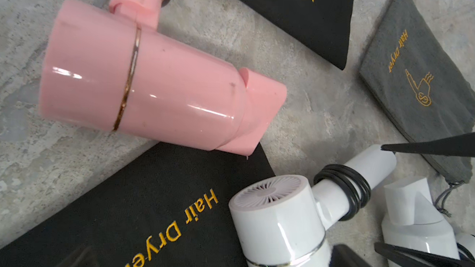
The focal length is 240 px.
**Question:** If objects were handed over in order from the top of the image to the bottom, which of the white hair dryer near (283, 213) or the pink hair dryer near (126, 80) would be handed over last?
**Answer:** The white hair dryer

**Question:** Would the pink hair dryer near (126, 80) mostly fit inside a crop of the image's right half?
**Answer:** No

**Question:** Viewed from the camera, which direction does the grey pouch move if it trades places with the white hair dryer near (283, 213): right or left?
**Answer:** Left

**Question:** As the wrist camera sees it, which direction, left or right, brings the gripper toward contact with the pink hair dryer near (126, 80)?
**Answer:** Left

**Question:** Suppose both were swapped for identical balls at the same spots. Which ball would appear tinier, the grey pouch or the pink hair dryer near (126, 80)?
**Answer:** The grey pouch

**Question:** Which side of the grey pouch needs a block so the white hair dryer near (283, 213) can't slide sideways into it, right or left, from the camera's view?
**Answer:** Left

